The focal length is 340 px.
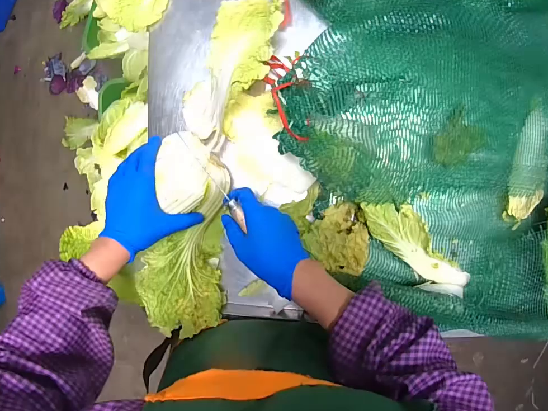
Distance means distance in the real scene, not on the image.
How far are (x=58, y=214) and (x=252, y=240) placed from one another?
4.536ft

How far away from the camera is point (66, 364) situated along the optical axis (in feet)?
1.042

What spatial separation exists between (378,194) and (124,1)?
0.495 m

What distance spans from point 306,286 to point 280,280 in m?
0.030

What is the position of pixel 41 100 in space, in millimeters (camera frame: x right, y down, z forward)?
(-1074, -524, 1299)

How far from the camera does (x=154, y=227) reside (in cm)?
40.7

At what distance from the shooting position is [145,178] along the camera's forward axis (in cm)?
40.7

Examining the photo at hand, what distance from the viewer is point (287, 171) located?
481mm

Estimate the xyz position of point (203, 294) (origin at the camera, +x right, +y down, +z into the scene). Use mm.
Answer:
(-106, 137, 506)

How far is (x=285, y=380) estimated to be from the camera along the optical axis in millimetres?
241

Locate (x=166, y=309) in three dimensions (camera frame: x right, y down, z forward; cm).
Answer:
(-15.8, 15.7, 48.1)

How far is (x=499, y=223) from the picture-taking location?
453mm

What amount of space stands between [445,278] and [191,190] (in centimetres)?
38.7

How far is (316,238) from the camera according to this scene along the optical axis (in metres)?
0.469

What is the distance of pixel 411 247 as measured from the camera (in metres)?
0.466

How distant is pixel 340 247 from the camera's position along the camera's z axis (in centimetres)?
46.5

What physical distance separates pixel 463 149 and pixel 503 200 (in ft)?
0.358

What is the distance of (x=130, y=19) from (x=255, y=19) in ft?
0.703
